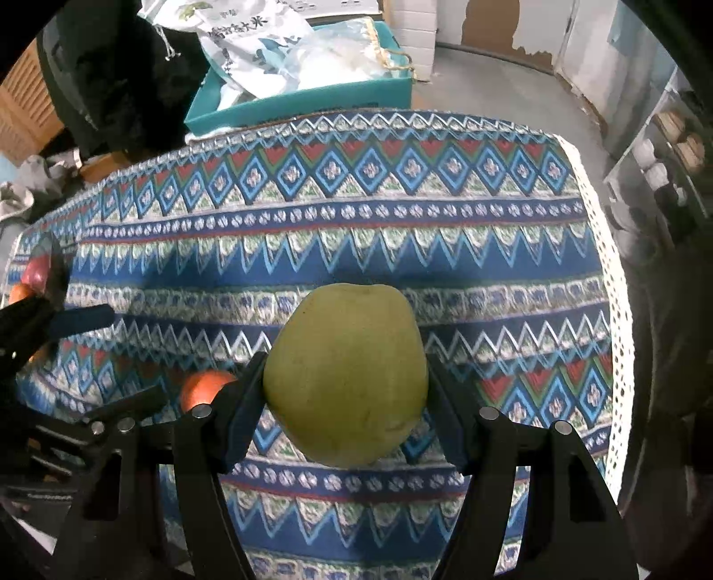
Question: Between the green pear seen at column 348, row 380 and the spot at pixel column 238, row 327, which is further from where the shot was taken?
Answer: The spot at pixel column 238, row 327.

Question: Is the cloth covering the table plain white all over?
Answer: No, the cloth is predominantly blue with multicoloured geometric patterns.

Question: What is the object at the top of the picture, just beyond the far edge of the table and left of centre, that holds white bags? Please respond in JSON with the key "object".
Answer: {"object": "teal bin"}

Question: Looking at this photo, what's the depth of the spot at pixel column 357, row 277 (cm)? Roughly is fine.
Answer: 21 cm.

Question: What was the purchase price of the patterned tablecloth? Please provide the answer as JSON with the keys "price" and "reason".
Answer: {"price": null, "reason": "The purchase price of the tablecloth cannot be determined from the photo."}

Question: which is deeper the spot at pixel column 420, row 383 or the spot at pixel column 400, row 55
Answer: The spot at pixel column 400, row 55.

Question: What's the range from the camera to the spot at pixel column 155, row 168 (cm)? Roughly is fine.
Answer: 25 cm.

